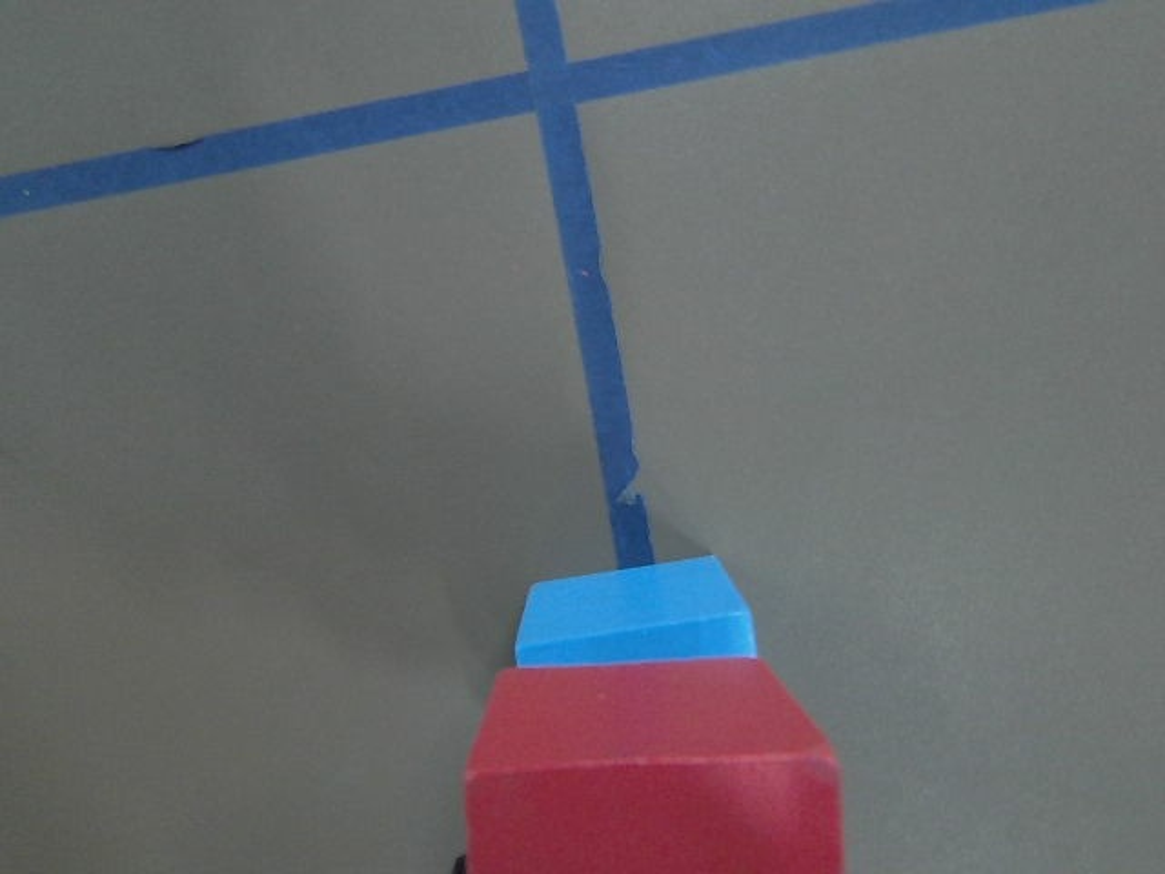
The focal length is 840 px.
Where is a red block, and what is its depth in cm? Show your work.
Position in the image: (661, 765)
Opposite edges: (468, 766), (838, 766)
Size in pixels = 838 - 468 = 370 px
Actual size: about 5.0 cm
Depth = focal length * actual size / size in pixels = 840 * 5.0 / 370 = 11.4 cm
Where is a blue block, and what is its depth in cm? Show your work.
Position in the image: (668, 610)
Opposite edges: (523, 617), (746, 606)
Size in pixels = sqrt((746 - 523)^2 + (617 - 606)^2) = 223 px
Actual size: about 5.1 cm
Depth = focal length * actual size / size in pixels = 840 * 5.1 / 223 = 19.2 cm
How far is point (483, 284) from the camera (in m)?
0.217
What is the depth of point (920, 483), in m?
0.222
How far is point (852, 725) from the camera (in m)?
0.228
